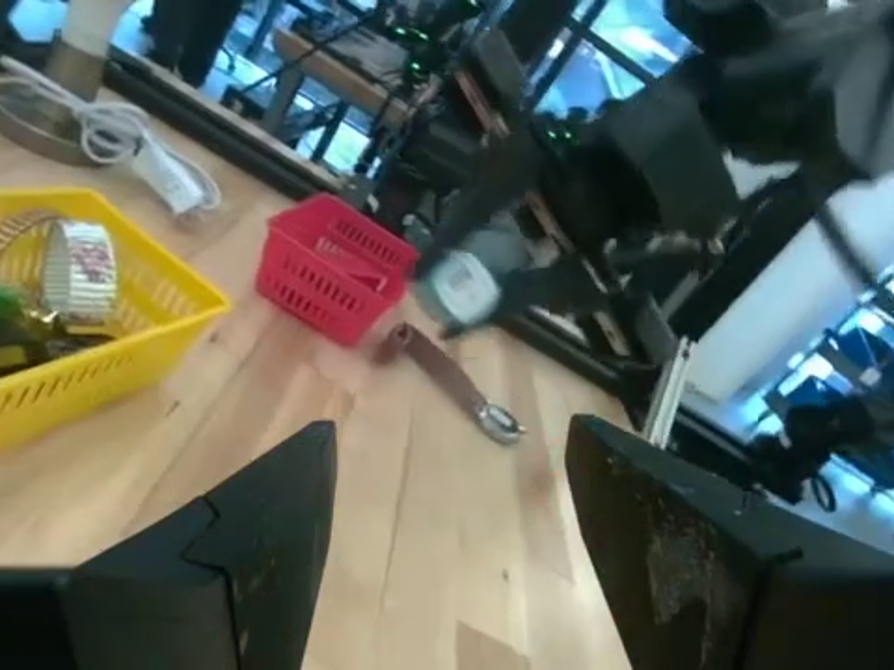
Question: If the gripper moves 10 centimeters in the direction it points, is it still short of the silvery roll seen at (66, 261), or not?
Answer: yes

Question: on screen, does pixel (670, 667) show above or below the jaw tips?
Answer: In the camera image, pixel (670, 667) is below the jaw tips.

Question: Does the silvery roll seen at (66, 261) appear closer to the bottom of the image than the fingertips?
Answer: No.

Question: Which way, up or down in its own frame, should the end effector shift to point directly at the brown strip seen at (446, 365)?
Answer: You'd move down.

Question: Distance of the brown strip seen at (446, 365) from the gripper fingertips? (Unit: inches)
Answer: I estimate 16.0 inches.

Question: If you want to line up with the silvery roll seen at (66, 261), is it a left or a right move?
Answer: That's left.

